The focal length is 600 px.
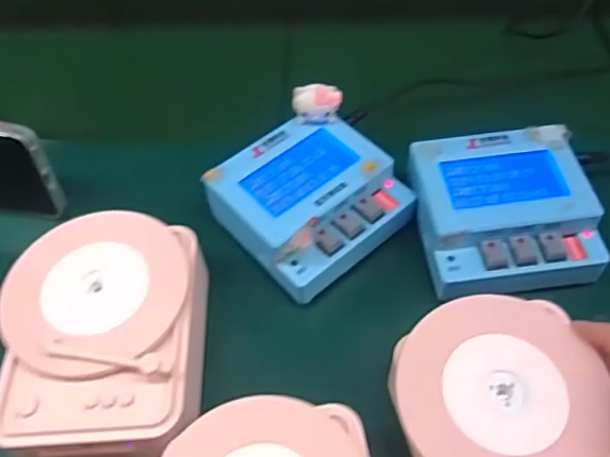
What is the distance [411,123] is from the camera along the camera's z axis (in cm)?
61.6

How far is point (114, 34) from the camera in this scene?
2.446 ft

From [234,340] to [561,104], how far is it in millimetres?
394

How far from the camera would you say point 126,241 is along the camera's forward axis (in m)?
0.353

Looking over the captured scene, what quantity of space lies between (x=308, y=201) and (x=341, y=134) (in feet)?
0.192

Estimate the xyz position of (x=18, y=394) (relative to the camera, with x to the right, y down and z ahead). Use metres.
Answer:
(-0.145, 0.084, 0.308)

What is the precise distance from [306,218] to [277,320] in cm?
6.7

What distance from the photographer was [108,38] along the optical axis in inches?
29.48

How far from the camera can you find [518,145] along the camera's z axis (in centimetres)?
38.4

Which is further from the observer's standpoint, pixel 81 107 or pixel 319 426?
pixel 81 107

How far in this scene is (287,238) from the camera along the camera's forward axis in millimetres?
351

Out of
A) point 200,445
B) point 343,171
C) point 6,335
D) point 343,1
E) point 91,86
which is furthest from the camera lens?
point 91,86

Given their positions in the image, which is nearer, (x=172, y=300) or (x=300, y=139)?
(x=172, y=300)

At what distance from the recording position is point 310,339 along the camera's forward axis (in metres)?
0.369

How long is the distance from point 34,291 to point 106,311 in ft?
0.147

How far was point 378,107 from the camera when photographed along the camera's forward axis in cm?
62.5

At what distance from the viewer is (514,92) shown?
569 mm

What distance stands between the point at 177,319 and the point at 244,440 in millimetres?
77

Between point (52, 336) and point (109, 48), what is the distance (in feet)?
1.769

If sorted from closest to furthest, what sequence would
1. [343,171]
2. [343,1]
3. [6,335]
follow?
[6,335] → [343,171] → [343,1]

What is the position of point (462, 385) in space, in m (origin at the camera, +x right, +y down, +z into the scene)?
(0.077, 0.077, 0.295)

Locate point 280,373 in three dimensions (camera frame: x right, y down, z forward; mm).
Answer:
(-14, 86, 357)

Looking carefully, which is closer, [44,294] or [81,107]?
[44,294]
